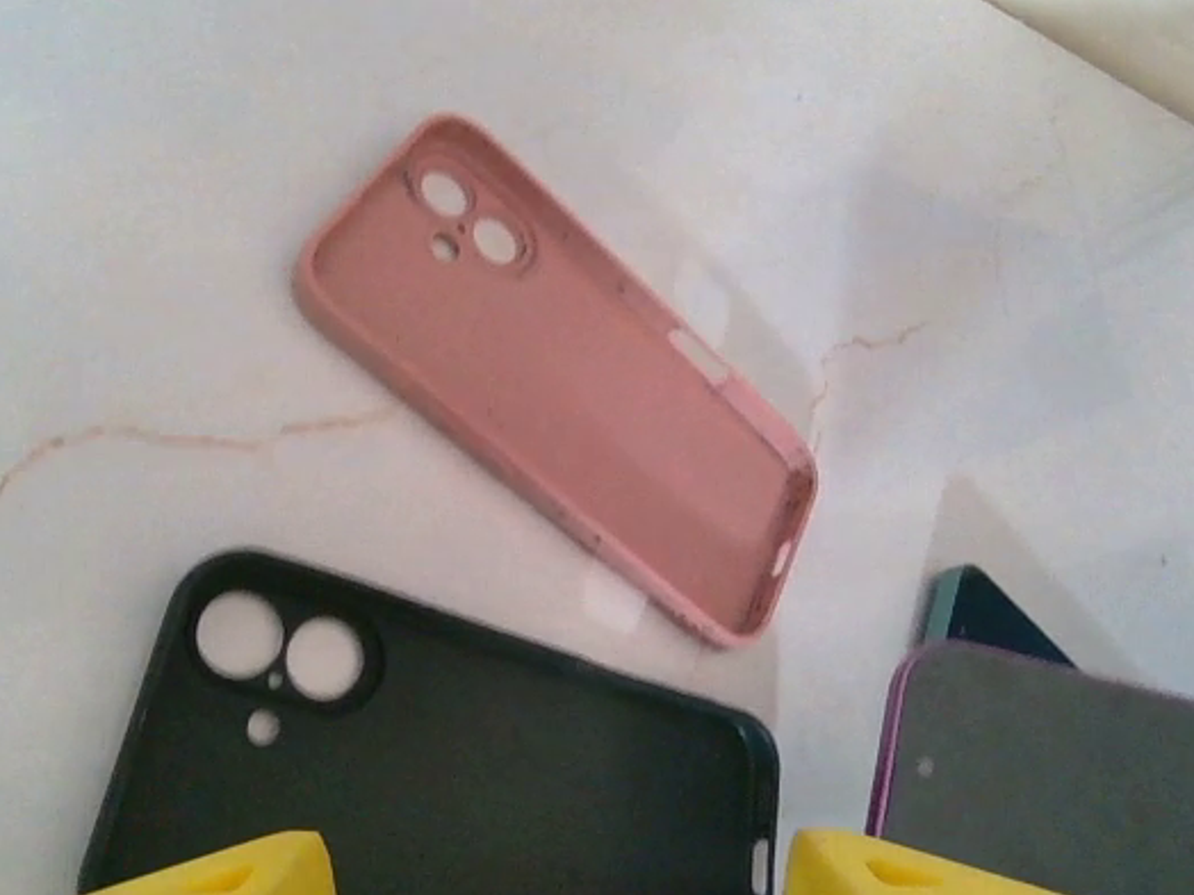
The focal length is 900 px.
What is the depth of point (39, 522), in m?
0.163
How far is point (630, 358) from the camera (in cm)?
25.0
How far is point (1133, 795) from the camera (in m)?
0.192
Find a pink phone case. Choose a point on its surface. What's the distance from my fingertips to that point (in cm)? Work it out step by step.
Where the fingertips would meet: at (558, 876), depth ≈ 9.4 cm
Pink phone case: at (529, 349), depth ≈ 23.3 cm
Forward = object depth - fingertip depth = 23.3 - 9.4 = 13.9 cm
Right of the fingertips ≈ -0.5 cm
Down from the fingertips ≈ -8.5 cm
Straight-line distance = sqrt(forward^2 + right^2 + down^2) = sqrt(13.9^2 + (-0.5)^2 + (-8.5)^2) = 16.3 cm
